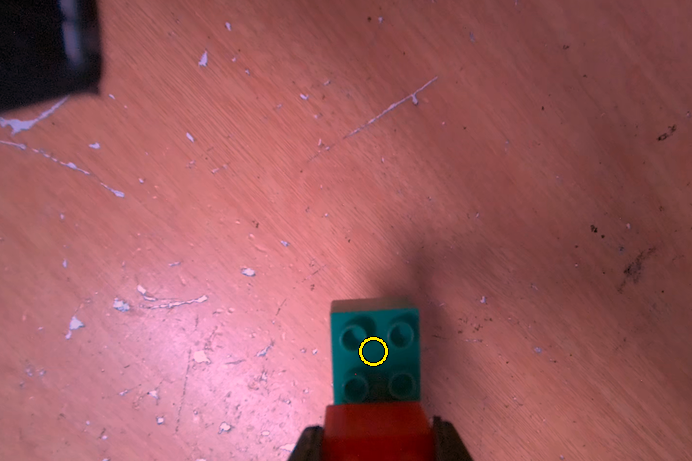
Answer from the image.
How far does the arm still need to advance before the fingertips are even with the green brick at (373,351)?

2.2 cm

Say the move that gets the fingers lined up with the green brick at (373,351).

right by 0.2 cm, then up by 1.3 cm

